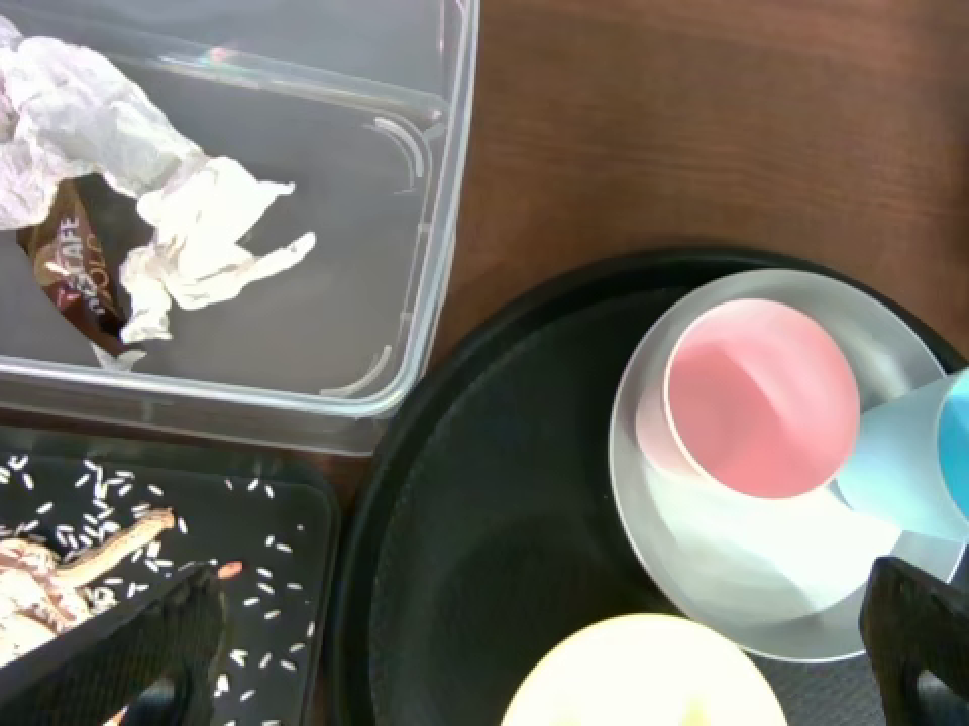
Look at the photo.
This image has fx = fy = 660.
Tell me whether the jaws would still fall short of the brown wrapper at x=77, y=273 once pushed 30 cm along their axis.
nope
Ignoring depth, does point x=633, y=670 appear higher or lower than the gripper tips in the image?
lower
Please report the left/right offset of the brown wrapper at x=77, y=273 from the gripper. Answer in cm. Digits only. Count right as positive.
-19.7
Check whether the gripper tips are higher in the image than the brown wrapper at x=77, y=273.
nope
